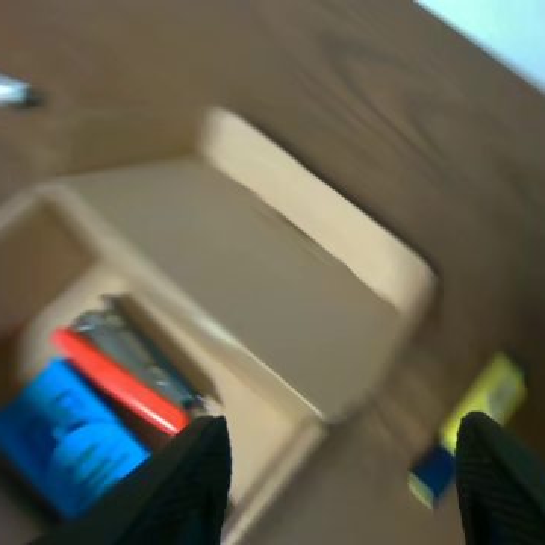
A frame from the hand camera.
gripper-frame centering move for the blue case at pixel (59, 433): Left 164 millimetres, then down 132 millimetres.
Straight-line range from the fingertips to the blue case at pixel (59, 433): 255 millimetres.
